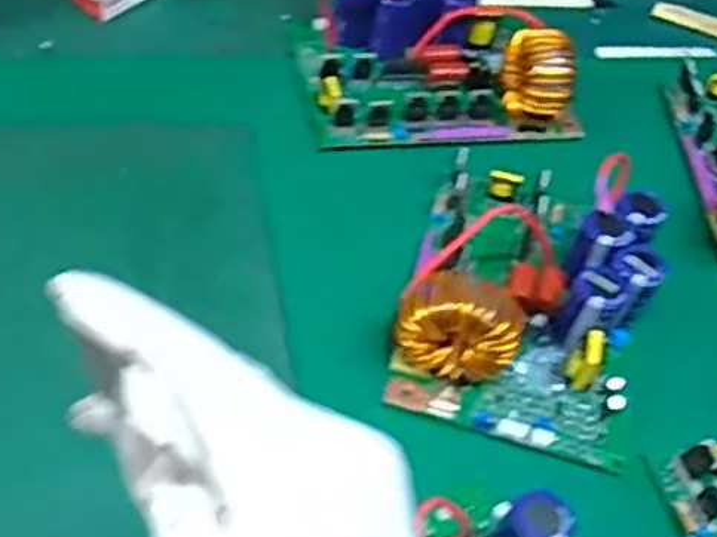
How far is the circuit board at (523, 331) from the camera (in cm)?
52.9
